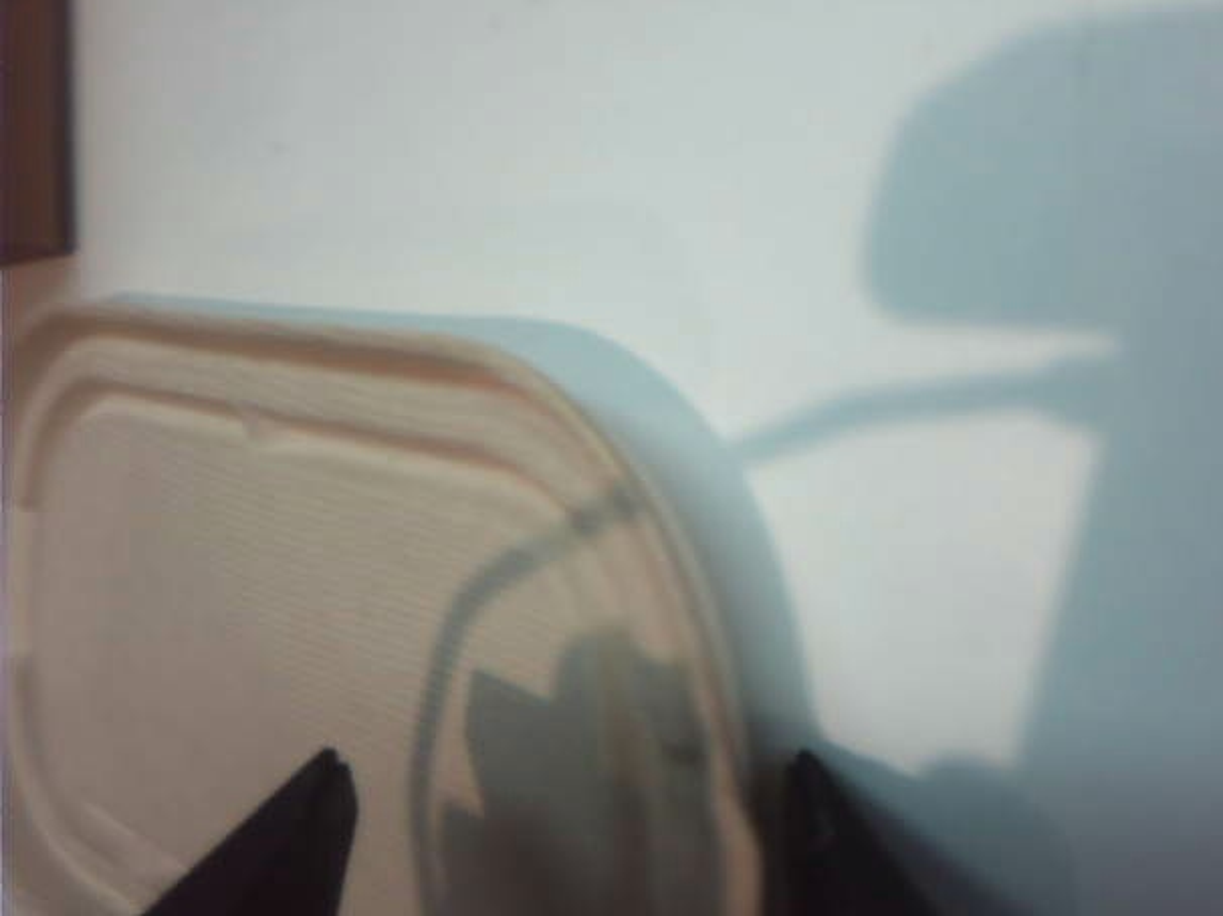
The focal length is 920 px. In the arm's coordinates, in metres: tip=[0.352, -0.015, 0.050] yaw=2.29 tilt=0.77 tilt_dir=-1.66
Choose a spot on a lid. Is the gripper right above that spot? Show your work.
Lid: pixel (297, 541)
Spot straight below the gripper: (672, 733)
Gap right in the picture ≈ -0.076 m
Gap up in the picture ≈ 0.016 m
Picture right, in the arm's axes = (cos(yaw), sin(yaw)) = (cos(2.29), sin(2.29)) = (-0.659, 0.752)
Picture up, in the arm's axes = (-sin(yaw), cos(yaw)) = (-0.752, -0.659)
Move = gap right * picture right + gap up * picture up = -0.076 * (-0.659, 0.752) + 0.016 * (-0.752, -0.659) = (0.038, -0.068) m
Goal = tip + move = (0.352, -0.015) + (0.038, -0.068) = (0.390, -0.083) m
Distance to move = sqrt(0.038^2 + (-0.068)^2) = 0.078 m
Lined up (within 0.02 m)? 0.078 >= 0.02, so no
